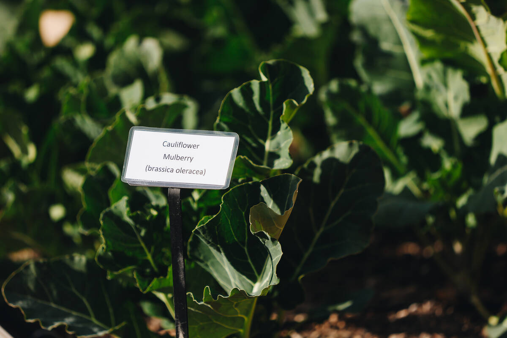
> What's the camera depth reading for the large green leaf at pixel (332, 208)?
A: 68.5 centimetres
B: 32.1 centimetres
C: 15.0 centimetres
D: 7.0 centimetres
A
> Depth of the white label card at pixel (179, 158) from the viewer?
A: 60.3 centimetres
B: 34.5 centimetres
A
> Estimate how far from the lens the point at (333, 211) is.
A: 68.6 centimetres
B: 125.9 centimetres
A
